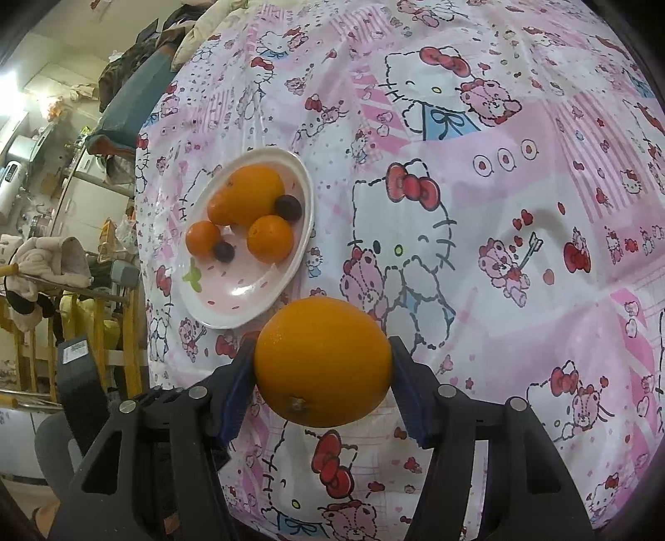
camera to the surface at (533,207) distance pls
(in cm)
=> Around 12.7 cm.
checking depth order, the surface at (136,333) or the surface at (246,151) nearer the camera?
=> The surface at (246,151) is in front.
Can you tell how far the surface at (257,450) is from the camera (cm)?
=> It's about 19.8 cm away.
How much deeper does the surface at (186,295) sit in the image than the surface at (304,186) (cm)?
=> 4.6 cm more distance.
